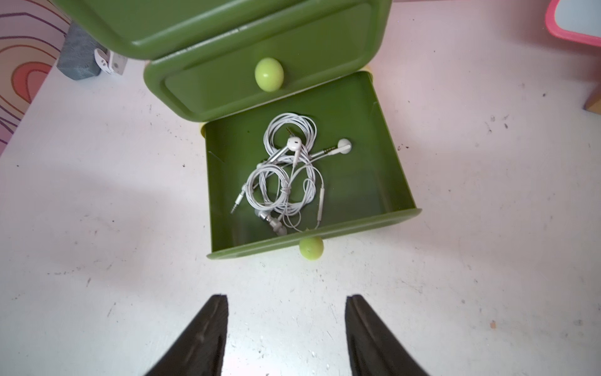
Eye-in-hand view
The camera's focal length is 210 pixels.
Prompt: Distance between end-effector fingertips and the drawer knob @ (x=268, y=69)? Reply in plain English.
Response: About 16.0 cm straight-line.

Prompt: If I'm looking through this camera, how far away is the bottom drawer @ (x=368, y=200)? Reply in plain English.
Response: It's roughly 24.3 cm from the lens.

Prompt: Relative to the gripper, is the bottom drawer on the left?
Response: Nope

